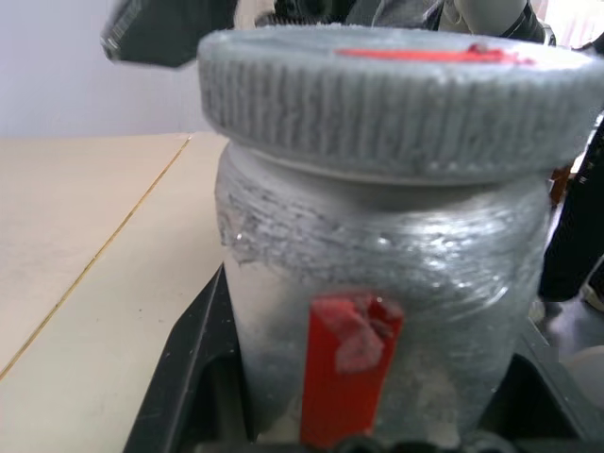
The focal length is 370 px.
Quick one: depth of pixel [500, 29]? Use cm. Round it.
It's 26cm away.

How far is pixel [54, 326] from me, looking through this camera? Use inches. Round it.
It's roughly 11in from the lens.

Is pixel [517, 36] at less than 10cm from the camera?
nope

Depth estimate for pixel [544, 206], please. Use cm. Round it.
6cm, roughly.

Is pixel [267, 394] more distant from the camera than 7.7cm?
nope

